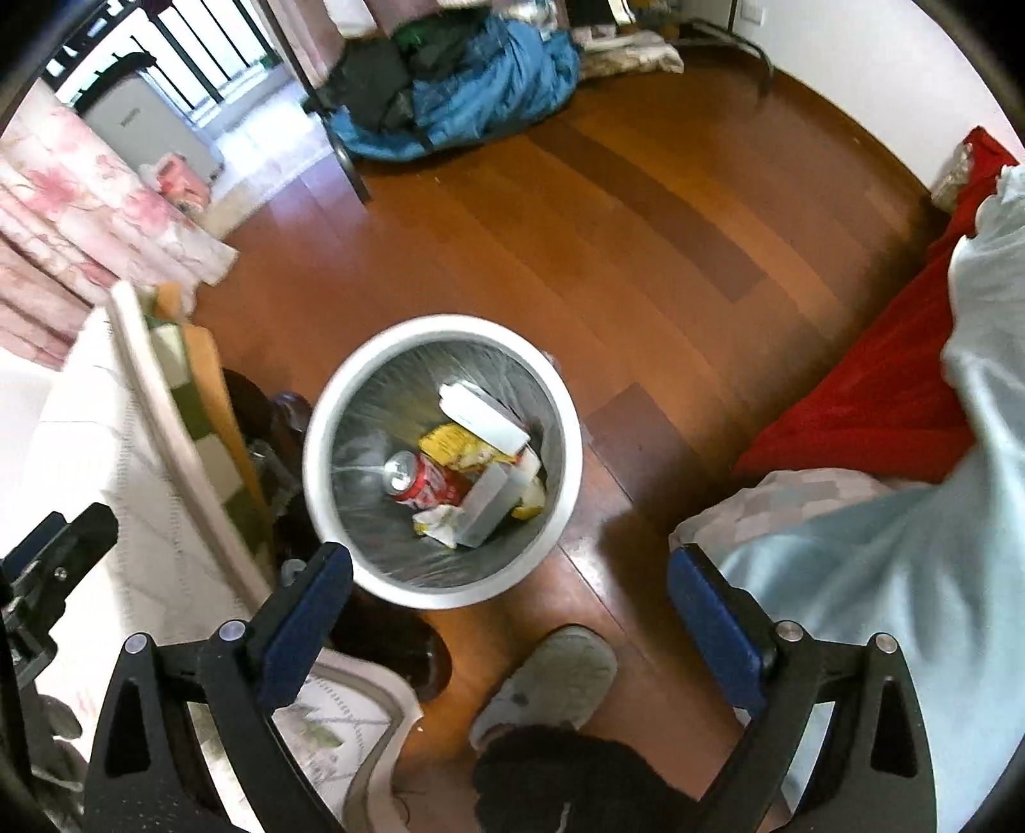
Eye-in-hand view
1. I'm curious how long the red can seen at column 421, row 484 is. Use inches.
The true length of the red can seen at column 421, row 484, not its pixel size, is 3.9 inches.
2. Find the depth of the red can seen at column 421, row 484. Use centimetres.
The red can seen at column 421, row 484 is at a depth of 43.2 centimetres.
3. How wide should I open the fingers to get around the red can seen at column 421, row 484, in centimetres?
The physical width of the red can seen at column 421, row 484 comes out to 5.7 centimetres.
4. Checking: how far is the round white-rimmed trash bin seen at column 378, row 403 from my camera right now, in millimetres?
The round white-rimmed trash bin seen at column 378, row 403 has a depth from the camera of 403 millimetres.
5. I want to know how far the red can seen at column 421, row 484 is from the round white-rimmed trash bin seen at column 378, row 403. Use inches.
distance from the red can seen at column 421, row 484 to the round white-rimmed trash bin seen at column 378, row 403 is roughly 4.0 inches
